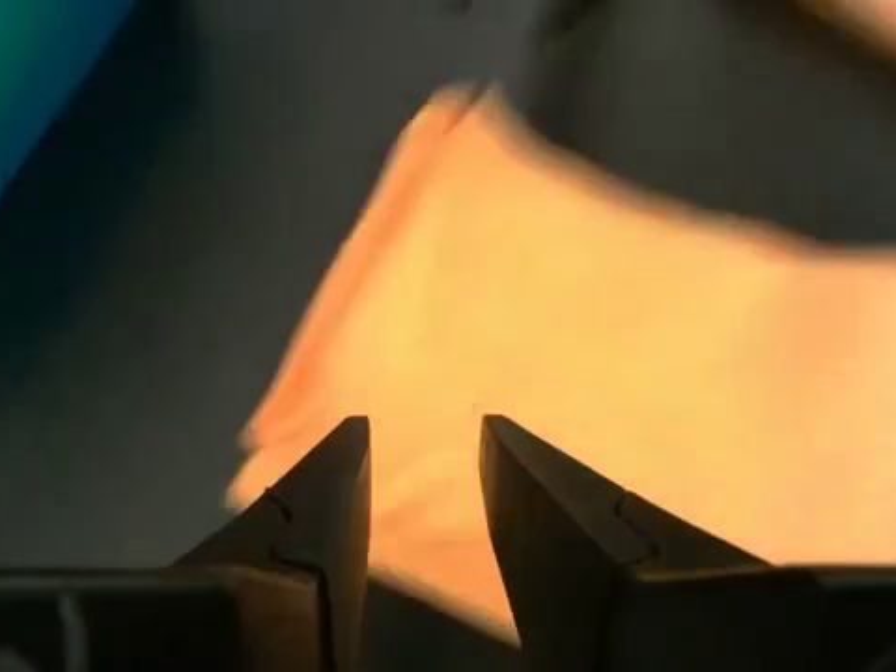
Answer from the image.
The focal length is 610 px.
What depth would a depth sensor at the camera report for the orange cloth at (717, 353)? 20.6 cm
Could you tell me how far to the left or right the orange cloth at (717, 353) is from the fingers? Right 10.8 cm
